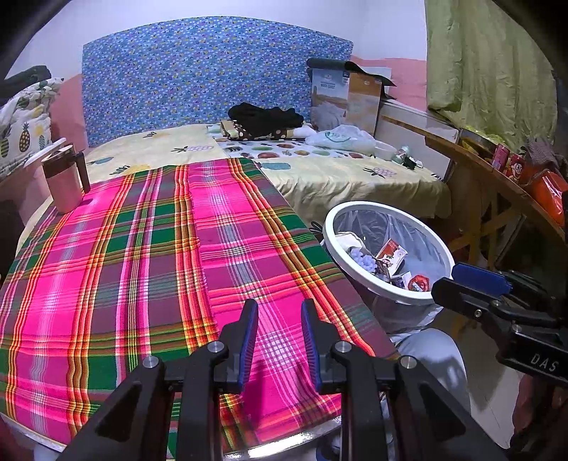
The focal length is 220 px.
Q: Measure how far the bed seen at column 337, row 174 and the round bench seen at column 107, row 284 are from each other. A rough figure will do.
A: 75 cm
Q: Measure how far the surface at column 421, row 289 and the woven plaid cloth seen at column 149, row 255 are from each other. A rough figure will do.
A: 41 cm
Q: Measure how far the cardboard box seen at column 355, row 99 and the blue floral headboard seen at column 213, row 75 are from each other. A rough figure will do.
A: 89 cm
